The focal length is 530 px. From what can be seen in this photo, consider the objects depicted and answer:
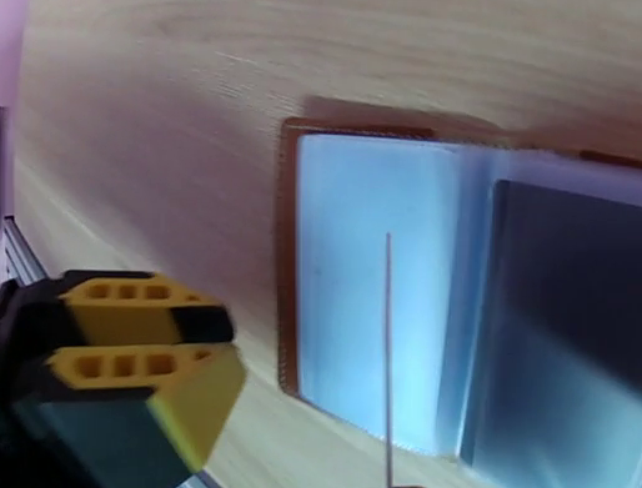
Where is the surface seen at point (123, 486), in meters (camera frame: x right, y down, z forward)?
(-0.068, 0.079, 0.151)

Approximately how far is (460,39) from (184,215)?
16.1 centimetres

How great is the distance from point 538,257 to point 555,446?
0.050 meters

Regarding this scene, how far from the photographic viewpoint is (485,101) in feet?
0.446

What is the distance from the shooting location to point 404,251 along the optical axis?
147mm

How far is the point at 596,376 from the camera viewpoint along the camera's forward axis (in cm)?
10.9

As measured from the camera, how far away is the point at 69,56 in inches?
13.79

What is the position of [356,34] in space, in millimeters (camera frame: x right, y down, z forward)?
(10, -69, 163)

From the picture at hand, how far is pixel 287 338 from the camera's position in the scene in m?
0.200

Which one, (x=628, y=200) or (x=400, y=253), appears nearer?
(x=628, y=200)

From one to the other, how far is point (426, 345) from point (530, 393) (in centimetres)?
3.5

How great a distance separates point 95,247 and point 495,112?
0.974 feet

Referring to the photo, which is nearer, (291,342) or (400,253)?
(400,253)

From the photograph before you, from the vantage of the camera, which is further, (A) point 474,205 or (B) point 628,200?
(A) point 474,205

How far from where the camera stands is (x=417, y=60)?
0.149 m

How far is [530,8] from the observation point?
12.1 centimetres

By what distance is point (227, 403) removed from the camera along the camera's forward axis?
168 mm
